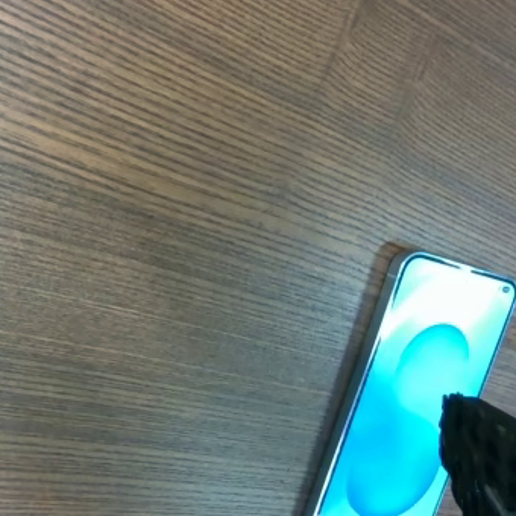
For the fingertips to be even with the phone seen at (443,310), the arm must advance 0.105 metres.
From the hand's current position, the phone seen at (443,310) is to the right.
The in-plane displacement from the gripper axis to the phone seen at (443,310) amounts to 0.096 metres right and 0.045 metres down.
